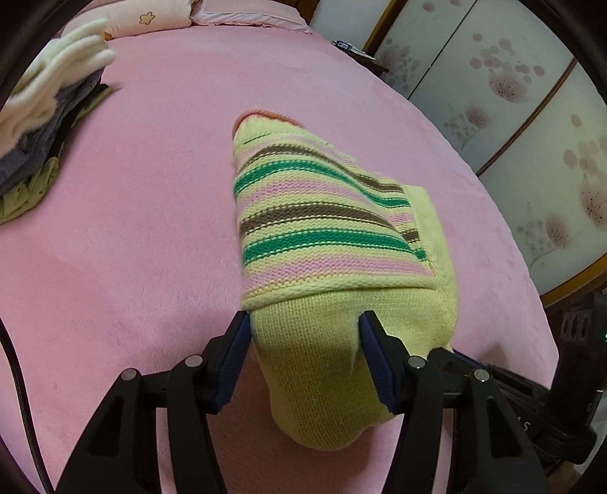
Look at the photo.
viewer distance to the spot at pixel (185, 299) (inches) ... 4
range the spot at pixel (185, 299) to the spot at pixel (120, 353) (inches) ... 2
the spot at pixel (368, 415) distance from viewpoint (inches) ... 3
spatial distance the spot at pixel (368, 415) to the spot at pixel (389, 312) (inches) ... 2
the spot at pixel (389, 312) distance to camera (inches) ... 4
